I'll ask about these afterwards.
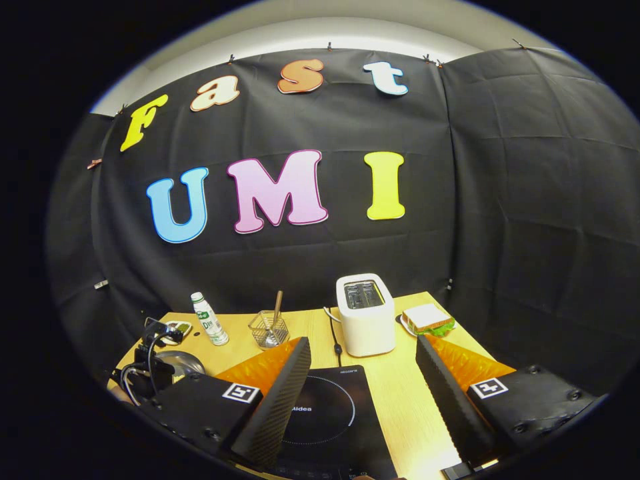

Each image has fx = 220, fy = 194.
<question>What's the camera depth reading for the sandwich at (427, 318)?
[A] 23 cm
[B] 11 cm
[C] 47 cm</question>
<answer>C</answer>
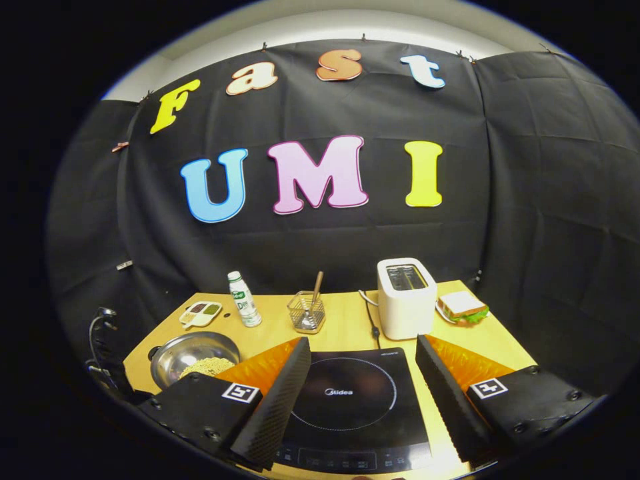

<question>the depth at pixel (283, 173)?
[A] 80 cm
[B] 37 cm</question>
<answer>A</answer>
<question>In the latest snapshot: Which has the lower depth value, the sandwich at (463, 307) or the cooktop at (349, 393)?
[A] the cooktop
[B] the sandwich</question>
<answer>A</answer>
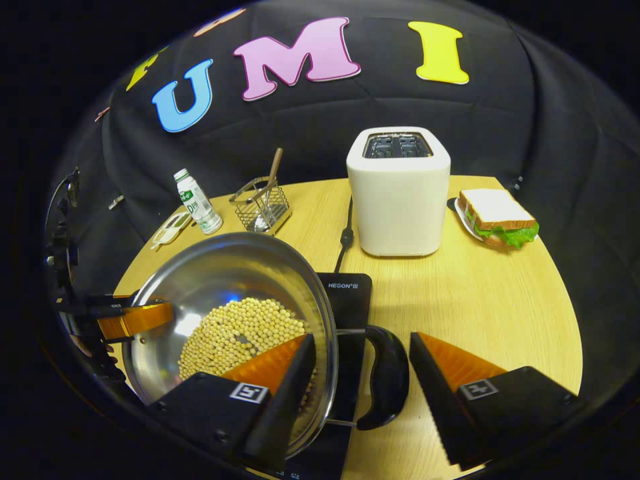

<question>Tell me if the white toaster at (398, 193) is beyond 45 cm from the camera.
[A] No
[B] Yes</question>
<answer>A</answer>
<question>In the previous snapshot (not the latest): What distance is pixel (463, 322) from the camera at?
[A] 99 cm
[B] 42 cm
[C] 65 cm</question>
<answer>B</answer>
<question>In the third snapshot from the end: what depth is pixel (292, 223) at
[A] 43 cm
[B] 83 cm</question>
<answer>B</answer>
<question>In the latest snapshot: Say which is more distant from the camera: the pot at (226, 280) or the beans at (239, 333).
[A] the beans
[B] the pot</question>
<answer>B</answer>
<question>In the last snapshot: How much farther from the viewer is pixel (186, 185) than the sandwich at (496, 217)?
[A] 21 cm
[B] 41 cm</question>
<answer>A</answer>
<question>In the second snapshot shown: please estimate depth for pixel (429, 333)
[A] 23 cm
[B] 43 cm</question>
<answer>B</answer>
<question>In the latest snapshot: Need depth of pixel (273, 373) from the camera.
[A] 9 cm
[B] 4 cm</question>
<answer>A</answer>
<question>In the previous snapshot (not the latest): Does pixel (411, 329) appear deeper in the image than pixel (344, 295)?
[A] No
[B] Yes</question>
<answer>A</answer>
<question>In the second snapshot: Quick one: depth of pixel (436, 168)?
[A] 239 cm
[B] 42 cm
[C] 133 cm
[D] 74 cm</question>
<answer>D</answer>
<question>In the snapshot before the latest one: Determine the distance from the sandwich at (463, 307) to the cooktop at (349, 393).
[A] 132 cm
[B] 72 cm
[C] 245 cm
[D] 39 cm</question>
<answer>D</answer>
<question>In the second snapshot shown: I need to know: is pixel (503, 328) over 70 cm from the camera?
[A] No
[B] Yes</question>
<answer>A</answer>
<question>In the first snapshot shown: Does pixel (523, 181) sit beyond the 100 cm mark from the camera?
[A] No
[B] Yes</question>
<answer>A</answer>
